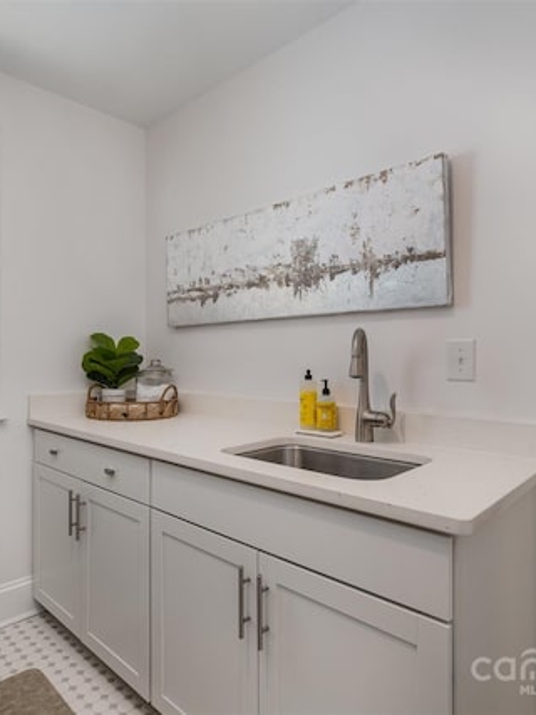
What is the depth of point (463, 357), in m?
1.46
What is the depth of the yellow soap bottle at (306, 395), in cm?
173.9
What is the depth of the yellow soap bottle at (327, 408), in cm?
168.0
